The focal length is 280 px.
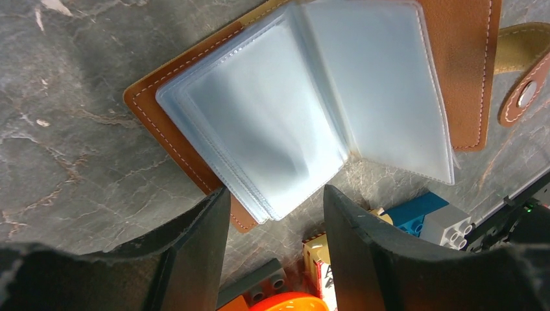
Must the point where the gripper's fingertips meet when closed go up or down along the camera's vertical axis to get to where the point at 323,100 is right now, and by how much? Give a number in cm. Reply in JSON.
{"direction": "up", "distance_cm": 4.7}

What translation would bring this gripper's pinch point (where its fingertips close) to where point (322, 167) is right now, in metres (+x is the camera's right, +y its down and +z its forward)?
(0.026, -0.012, 0.011)

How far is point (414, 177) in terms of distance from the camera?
23.4 cm

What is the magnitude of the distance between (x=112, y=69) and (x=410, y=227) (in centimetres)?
22.9

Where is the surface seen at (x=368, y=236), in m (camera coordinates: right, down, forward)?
(0.026, 0.023, 0.081)

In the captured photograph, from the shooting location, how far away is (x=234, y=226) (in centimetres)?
16.1

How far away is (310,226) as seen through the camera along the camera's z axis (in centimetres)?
20.0

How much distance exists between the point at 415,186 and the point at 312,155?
134 mm

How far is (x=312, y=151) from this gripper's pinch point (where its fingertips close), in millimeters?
29

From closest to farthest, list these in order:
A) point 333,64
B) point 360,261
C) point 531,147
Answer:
point 360,261 → point 333,64 → point 531,147

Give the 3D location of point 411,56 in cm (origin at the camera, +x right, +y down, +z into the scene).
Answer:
(5.0, -3.8, 10.6)

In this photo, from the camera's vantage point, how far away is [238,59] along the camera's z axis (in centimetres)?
12.1

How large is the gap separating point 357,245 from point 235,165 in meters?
0.074

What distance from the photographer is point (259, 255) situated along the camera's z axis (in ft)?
0.623

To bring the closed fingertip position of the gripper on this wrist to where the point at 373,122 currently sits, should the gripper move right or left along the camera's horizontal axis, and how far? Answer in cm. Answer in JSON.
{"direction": "right", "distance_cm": 4.9}

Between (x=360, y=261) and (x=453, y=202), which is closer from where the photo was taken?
(x=360, y=261)

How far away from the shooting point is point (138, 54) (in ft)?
0.357

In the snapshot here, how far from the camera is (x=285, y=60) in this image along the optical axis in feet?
0.425

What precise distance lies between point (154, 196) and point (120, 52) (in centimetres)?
6.7

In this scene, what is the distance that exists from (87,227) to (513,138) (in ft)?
1.204

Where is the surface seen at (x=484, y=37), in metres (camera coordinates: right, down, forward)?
(0.083, -0.048, 0.112)

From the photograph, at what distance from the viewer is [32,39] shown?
93 millimetres

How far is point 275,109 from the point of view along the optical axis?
135mm

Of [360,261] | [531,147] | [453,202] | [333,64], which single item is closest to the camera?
[360,261]

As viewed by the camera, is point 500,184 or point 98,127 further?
point 500,184
